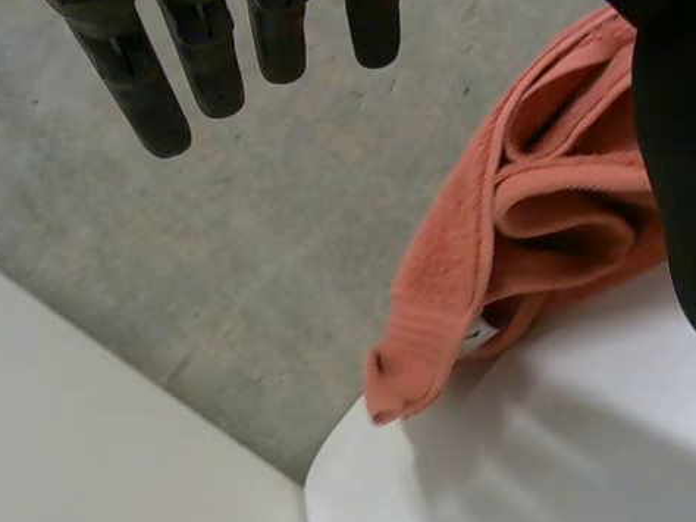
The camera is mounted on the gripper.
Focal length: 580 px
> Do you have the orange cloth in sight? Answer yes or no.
Yes.
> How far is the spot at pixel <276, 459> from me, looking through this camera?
50.1 cm.
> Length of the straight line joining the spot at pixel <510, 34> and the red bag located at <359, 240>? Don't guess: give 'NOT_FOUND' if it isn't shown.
NOT_FOUND
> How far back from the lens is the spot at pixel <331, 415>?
50.6 cm.
